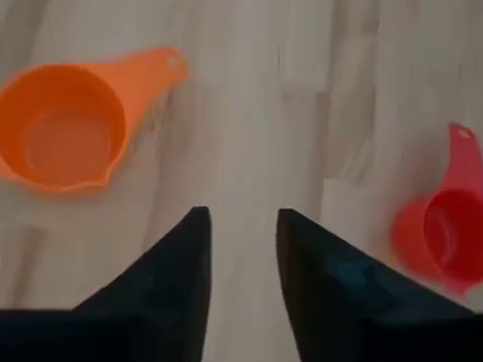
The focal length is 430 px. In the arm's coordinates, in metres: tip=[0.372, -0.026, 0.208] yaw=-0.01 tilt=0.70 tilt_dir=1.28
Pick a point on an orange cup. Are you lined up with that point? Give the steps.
Orange cup: pixel (69, 109)
Spot straight below the gripper: (159, 277)
Offset right in the image ~ -0.073 m
Offset up in the image ~ 0.119 m
Image right, in the arm's axes = (cos(yaw), sin(yaw)) = (cos(-0.01), sin(-0.01)) = (1.000, -0.010)
Image up, in the arm's axes = (-sin(yaw), cos(yaw)) = (0.010, 1.000)
Move = offset right * image right + offset up * image up = -0.073 * (1.000, -0.010) + 0.119 * (0.010, 1.000) = (-0.072, 0.120) m
New position = tip + move = (0.372, -0.026) + (-0.072, 0.120) = (0.300, 0.094) m
Length of the move = sqrt((-0.072)**2 + 0.120**2) = 0.140 m
Lined up (within 0.02 m)? 0.140 >= 0.02, so no
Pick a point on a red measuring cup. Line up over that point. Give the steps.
Red measuring cup: pixel (450, 247)
Spot straight below the gripper: (159, 277)
Offset right in the image ~ 0.248 m
Offset up in the image ~ 0.027 m
Image right, in the arm's axes = (cos(yaw), sin(yaw)) = (cos(-0.01), sin(-0.01)) = (1.000, -0.010)
Image up, in the arm's axes = (-sin(yaw), cos(yaw)) = (0.010, 1.000)
Move = offset right * image right + offset up * image up = 0.248 * (1.000, -0.010) + 0.027 * (0.010, 1.000) = (0.248, 0.025) m
New position = tip + move = (0.372, -0.026) + (0.248, 0.025) = (0.620, -0.001) m
Length of the move = sqrt(0.248**2 + 0.025**2) = 0.249 m
Lined up before the move (within 0.02 m)? 0.249 >= 0.02, so no
